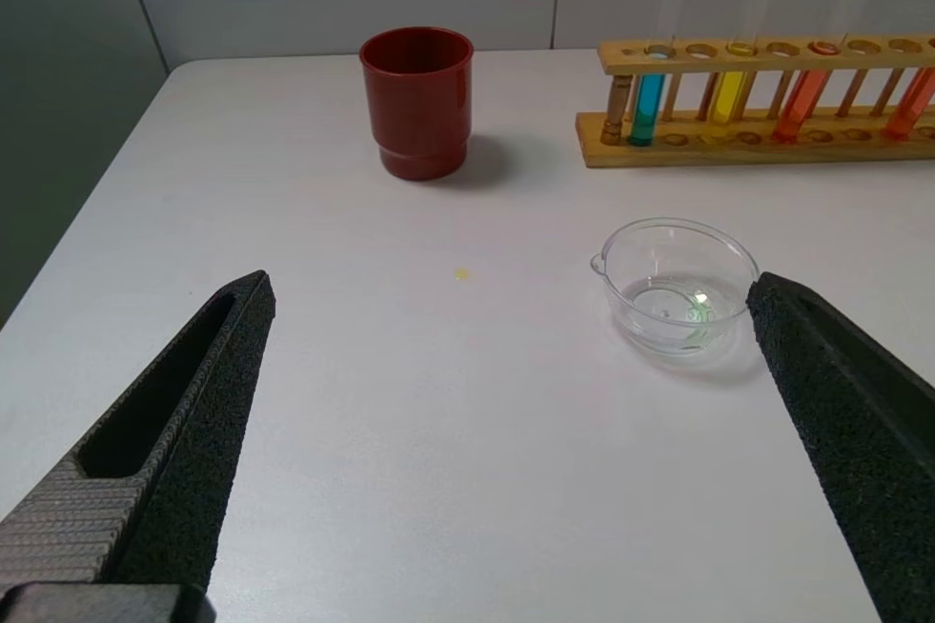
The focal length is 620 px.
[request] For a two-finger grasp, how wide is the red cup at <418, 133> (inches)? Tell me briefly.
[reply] roughly 2.9 in
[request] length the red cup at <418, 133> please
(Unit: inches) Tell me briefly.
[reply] 4.5 in, roughly.
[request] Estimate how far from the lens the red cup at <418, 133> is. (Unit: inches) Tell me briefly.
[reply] Around 17.7 in.
